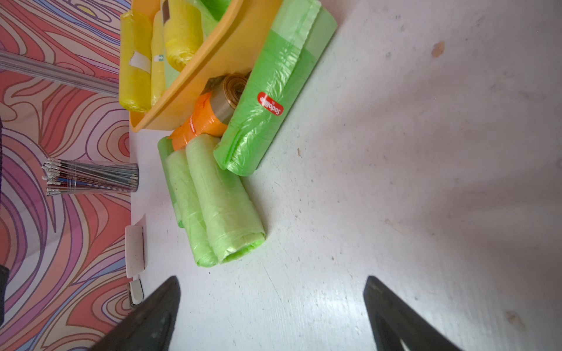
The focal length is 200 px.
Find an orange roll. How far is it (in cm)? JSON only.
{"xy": [197, 121], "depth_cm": 24.6}
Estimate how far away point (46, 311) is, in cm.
52.4
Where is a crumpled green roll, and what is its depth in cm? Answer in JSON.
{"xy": [267, 100], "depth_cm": 16.8}
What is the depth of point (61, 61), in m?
0.60
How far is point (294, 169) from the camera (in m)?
0.19
